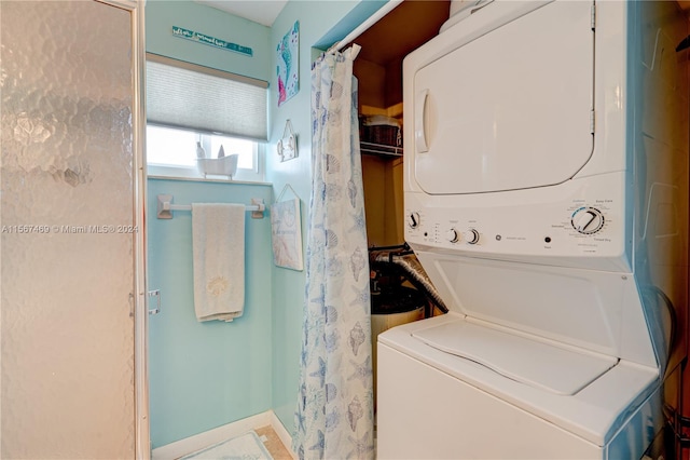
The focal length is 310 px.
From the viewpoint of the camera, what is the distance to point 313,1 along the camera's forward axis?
165 centimetres

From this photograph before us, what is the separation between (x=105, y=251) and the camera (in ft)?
4.07

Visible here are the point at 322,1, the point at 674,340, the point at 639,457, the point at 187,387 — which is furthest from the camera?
the point at 187,387

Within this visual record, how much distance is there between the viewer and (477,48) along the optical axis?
3.31 feet

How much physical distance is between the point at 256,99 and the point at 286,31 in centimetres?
48

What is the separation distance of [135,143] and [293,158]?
2.69 feet

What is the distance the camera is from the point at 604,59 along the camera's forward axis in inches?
29.3

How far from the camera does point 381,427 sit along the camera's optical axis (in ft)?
4.04

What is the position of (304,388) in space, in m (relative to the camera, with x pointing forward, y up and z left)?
(1.56, -0.79, 0.20)

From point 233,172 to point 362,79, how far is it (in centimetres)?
105

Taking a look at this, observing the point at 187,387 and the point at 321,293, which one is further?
the point at 187,387

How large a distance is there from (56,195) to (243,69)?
1.39 m

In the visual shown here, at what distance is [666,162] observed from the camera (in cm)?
93

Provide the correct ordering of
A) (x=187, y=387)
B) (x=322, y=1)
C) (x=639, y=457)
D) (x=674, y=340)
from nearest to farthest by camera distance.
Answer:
(x=639, y=457)
(x=674, y=340)
(x=322, y=1)
(x=187, y=387)

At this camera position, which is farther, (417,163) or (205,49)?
(205,49)

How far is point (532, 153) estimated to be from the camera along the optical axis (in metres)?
0.88

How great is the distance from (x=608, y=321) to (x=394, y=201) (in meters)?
1.36

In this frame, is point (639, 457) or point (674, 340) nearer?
point (639, 457)

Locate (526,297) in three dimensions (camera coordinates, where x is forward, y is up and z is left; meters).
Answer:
(1.07, -0.23, -0.62)

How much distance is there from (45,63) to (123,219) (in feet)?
1.99

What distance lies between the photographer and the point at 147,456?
1.30 metres

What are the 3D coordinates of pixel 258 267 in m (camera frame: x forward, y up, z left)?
(2.18, -0.26, 0.60)

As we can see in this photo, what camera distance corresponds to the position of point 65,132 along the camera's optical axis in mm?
1169
